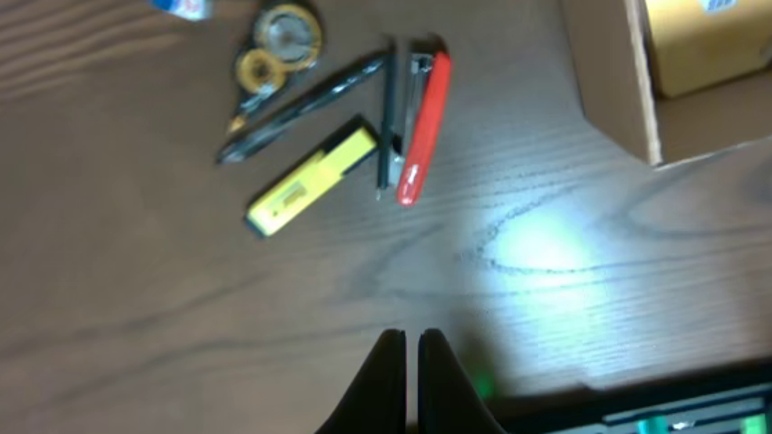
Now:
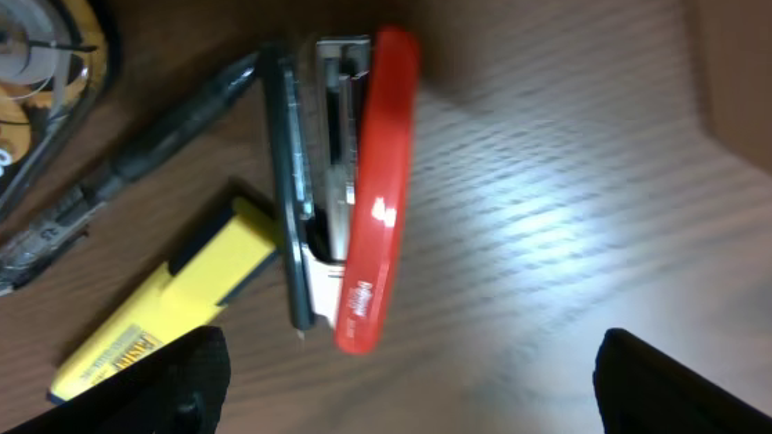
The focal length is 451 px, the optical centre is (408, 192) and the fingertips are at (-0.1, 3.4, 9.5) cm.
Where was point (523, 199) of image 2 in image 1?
[495, 141]
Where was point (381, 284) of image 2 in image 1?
[422, 166]
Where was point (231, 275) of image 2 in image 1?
[353, 157]
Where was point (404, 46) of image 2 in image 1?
[446, 61]
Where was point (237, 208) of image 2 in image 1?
[361, 125]
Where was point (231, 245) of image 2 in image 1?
[357, 141]
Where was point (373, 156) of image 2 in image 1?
[428, 104]
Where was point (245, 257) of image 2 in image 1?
[361, 148]
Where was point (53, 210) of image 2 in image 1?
[279, 117]
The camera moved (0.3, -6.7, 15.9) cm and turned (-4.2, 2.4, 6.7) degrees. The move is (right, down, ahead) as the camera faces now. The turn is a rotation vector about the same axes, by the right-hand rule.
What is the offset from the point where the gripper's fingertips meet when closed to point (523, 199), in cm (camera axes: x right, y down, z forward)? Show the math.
Same point in image 1: (495, 141)
Lens distortion: small
Corrected for the turn = (495, 141) rotated by (4.2, -2.4, -6.7) degrees = (468, 99)
Disparity in y = 99 - 199 = -100 px
Pixels from centre = 99 - 192 = -93 px
Depth = (focal length * move down - pixels from centre * move ahead) / disparity = (451 * (-6.7) - (-93) * 15.9) / (-100) = (-3021.7 - (-1478.7)) / (-100) = -1543 / (-100) = 15.4 cm
Right of the camera = (x - centre x) * depth / focal length = (523 - 408) * 15.4 / 451 = 3.9 cm
Down from the camera = (y - centre y) * depth / focal length = (199 - 192) * 15.4 / 451 = 0.2 cm
From the fingertips = (right, down, depth) - fingertips = (3.9, 0.2, 15.4) - (-0.1, 3.4, 9.5) = (4.0, -3.2, 5.9) cm
Would closing now pinch that exact spot? no
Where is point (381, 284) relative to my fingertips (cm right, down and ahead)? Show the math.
Same point in image 1: (422, 166)
Lens distortion: small
Corrected for the turn = (422, 166) rotated by (4.2, -2.4, -6.7) degrees = (398, 132)
Disparity in y = 132 - 284 = -152 px
Pixels from centre = 132 - 192 = -60 px
Depth = (focal length * move down - pixels from centre * move ahead) / disparity = (451 * (-6.7) - (-60) * 15.9) / (-152) = (-3021.7 - (-954)) / (-152) = -2067.7 / (-152) = 13.6 cm
Right of the camera = (x - centre x) * depth / focal length = (381 - 408) * 13.6 / 451 = -0.8 cm
Down from the camera = (y - centre y) * depth / focal length = (284 - 192) * 13.6 / 451 = 2.8 cm
From the fingertips = (right, down, depth) - fingertips = (-0.8, 2.8, 13.6) - (-0.1, 3.4, 9.5) = (-0.7, -0.6, 4.1) cm
Would closing now pinch that exact spot? no
